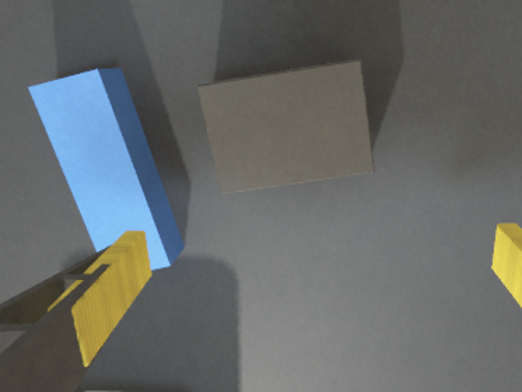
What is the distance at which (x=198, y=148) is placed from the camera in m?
0.206

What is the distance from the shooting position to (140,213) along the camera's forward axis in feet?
0.645

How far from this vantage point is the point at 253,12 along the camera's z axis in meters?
0.185

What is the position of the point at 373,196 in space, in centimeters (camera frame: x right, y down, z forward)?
(5.1, 0.0, 19.9)

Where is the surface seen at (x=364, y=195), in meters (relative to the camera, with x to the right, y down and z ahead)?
(0.046, 0.000, 0.200)

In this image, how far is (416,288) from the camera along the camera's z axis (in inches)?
8.24

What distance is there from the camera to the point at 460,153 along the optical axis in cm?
18.8

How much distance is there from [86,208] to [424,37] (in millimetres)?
155

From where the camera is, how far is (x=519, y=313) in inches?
8.07

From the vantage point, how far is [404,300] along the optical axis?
0.695ft

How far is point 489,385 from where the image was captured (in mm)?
219

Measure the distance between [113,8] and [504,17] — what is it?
15.6cm

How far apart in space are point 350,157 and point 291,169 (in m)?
0.023
